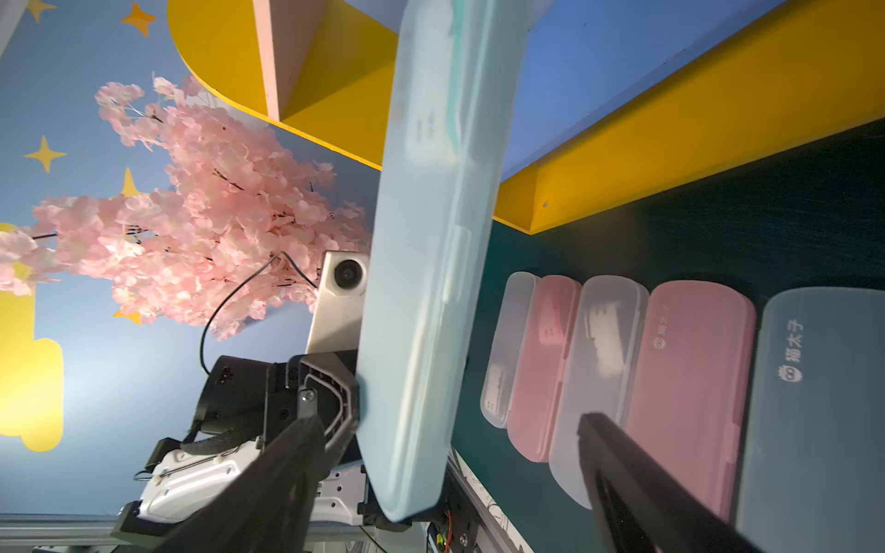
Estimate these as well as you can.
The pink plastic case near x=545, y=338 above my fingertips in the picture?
Yes.
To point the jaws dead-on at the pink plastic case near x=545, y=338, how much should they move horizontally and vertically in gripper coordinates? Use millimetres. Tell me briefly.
You'd move 134 millimetres right and 183 millimetres down.
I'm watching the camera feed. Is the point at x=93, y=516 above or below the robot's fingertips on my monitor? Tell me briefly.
In the picture, the point at x=93, y=516 is below the robot's fingertips.
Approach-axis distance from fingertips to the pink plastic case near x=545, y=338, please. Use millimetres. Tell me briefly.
263 millimetres from the fingertips.
